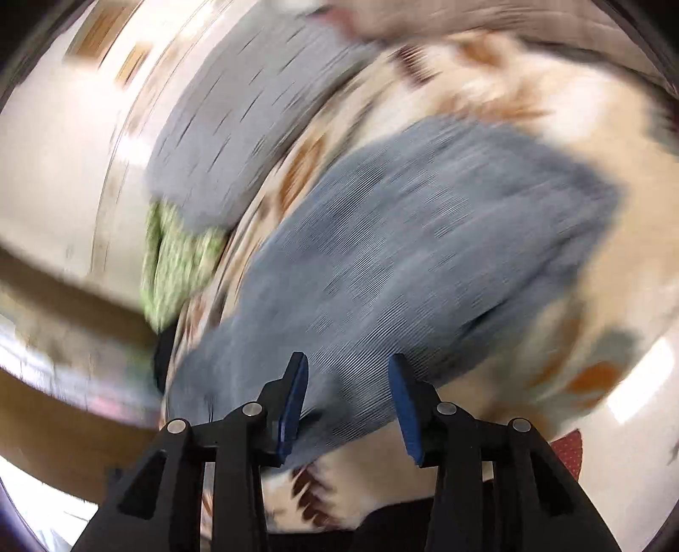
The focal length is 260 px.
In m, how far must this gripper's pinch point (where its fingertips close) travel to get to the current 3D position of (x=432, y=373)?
0.04

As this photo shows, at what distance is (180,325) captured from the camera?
0.70 m

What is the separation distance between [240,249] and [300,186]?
0.19 metres

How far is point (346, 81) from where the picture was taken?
16.83 inches

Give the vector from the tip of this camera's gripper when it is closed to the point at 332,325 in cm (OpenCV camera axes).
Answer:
(-0.8, -1.5, 3.6)

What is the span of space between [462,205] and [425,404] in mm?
109

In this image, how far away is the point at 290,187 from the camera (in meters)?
0.40

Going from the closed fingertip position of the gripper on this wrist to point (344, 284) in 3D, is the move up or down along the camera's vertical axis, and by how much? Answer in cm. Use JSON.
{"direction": "up", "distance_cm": 4.1}

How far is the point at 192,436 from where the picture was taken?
0.07 meters

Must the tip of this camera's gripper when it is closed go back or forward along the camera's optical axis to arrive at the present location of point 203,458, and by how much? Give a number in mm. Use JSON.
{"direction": "back", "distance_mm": 67}

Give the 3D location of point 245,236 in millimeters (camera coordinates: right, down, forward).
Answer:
(-197, -110, 492)

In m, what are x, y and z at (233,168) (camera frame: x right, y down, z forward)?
(-0.247, -0.275, 0.503)

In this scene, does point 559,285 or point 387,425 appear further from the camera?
point 387,425

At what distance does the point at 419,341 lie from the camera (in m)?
0.12

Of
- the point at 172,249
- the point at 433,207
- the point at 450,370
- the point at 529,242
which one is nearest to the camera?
the point at 529,242

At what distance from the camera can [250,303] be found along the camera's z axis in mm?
223

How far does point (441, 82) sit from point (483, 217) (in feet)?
0.68

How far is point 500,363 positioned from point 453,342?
27mm

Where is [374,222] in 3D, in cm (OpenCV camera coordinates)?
(2.0, -4.6, 17.0)

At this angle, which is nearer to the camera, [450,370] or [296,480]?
[450,370]

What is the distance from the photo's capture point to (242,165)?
0.50 meters

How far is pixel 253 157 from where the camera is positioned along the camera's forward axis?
1.623 feet

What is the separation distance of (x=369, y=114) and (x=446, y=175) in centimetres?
23.3

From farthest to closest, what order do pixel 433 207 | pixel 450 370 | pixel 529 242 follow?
pixel 433 207 → pixel 450 370 → pixel 529 242

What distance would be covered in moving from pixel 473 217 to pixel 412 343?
0.08m

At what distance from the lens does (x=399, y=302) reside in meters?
0.13

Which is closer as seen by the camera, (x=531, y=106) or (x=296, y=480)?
(x=531, y=106)
